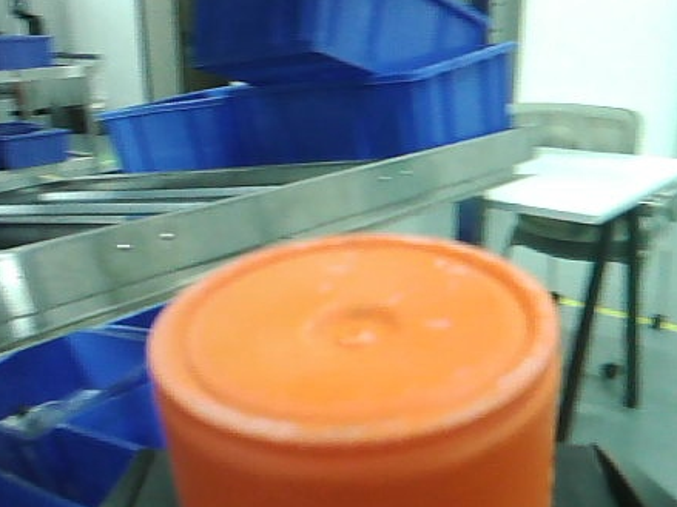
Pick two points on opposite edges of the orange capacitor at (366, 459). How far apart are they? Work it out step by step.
Actual size ≈ 4.0 cm
Edges: (171, 459), (552, 459)
Apparent size = 552 − 171 = 381 px
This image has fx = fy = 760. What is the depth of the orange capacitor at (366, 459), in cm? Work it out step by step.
Depth = focal length × actual size ÷ apparent size = 760 × 4.0 ÷ 381 = 8.0 cm
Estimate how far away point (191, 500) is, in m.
0.079
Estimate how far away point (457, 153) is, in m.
1.115
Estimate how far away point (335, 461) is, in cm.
6.9
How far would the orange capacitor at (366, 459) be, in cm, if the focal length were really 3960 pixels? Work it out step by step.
Depth = focal length × actual size ÷ apparent size = 3960 × 4.0 ÷ 381 = 41.6 cm
